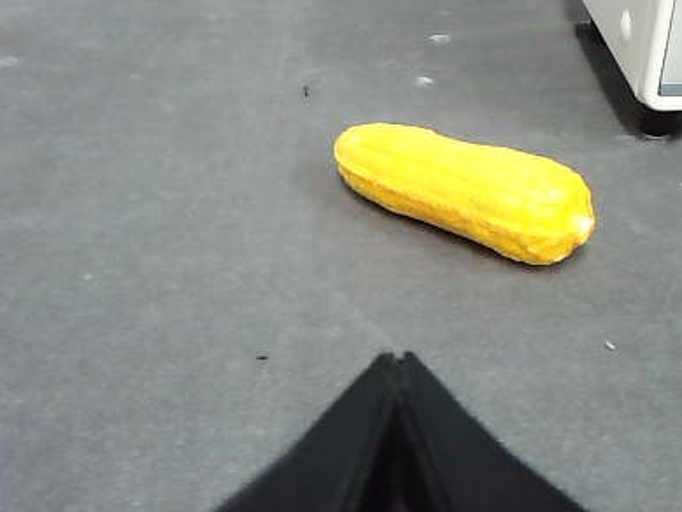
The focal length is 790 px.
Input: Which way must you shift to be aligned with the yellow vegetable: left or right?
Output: Right, I think.
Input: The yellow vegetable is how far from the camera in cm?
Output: Maybe 33.0 centimeters.
